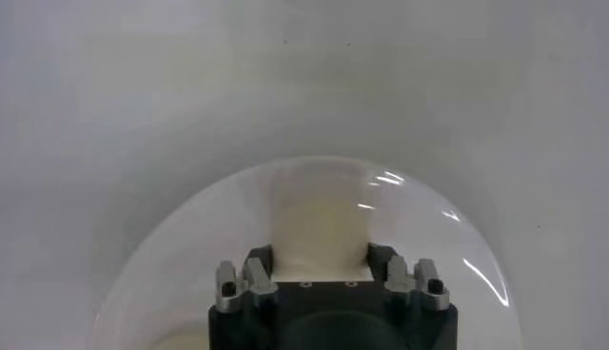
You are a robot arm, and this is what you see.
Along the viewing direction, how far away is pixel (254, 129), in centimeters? 24.1 cm
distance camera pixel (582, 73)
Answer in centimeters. 28.5 cm
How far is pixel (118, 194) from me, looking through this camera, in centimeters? 22.5 cm
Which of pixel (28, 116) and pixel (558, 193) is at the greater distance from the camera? pixel (558, 193)
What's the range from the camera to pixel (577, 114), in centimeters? 28.3 cm
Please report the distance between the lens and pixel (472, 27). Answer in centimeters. 26.9 cm
